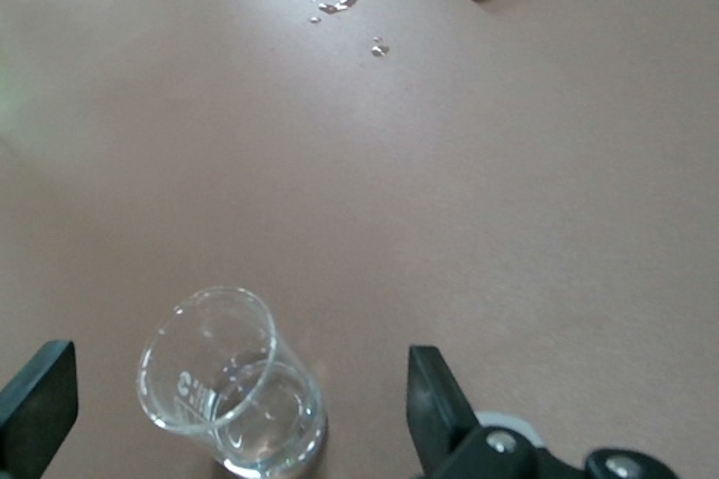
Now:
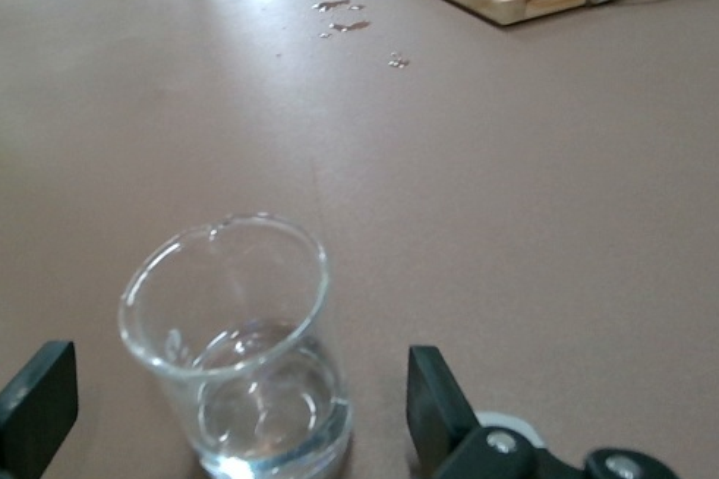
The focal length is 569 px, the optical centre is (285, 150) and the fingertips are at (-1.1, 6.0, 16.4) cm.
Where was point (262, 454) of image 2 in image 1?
[265, 453]
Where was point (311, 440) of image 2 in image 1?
[301, 426]
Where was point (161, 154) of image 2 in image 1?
[177, 172]
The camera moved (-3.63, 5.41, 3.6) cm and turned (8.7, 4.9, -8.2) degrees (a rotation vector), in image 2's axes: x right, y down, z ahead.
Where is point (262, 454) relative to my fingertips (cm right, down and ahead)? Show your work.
In image 1: (265, 453)
Lens distortion: small
Corrected for the turn = (265, 453) rotated by (-8.7, -4.9, 8.2) degrees = (157, 568)
Shift in y = 568 - 454 = 114 px
Pixels from centre = 568 - 150 = 418 px
Depth = (focal length * move down - pixels from centre * move ahead) / shift = (569 * 5.41 - 418 * 3.6) / 114 = (3078.29 - 1504.8) / 114 = 1573.49 / 114 = 13.8 cm
Right of the camera = (x - centre x) * depth / focal length = (262 - 285) * 13.8 / 569 = -0.6 cm
Down from the camera = (y - centre y) * depth / focal length = (454 - 150) * 13.8 / 569 = 7.4 cm
Offset = (right, down, depth) - fingertips = (-0.6, 7.4, 13.8) - (-1.1, 6.0, 16.4) = (0.5, 1.4, -2.6) cm
Would closing now pinch that exact spot? maybe
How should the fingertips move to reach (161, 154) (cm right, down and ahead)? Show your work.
In image 1: (177, 172)
Lens distortion: small
Corrected for the turn = (177, 172) rotated by (-8.7, -4.9, 8.2) degrees = (115, 241)
Shift in y = 241 - 154 = 87 px
Pixels from centre = 241 - 150 = 91 px
Depth = (focal length * move down - pixels from centre * move ahead) / shift = (569 * 5.41 - 91 * 3.6) / 87 = (3078.29 - 327.6) / 87 = 2750.69 / 87 = 31.6 cm
Right of the camera = (x - centre x) * depth / focal length = (161 - 285) * 31.6 / 569 = -6.9 cm
Down from the camera = (y - centre y) * depth / focal length = (154 - 150) * 31.6 / 569 = 0.2 cm
Offset = (right, down, depth) - fingertips = (-6.9, 0.2, 31.6) - (-1.1, 6.0, 16.4) = (-5.8, -5.8, 15.2) cm
Would closing now pinch that exact spot? no
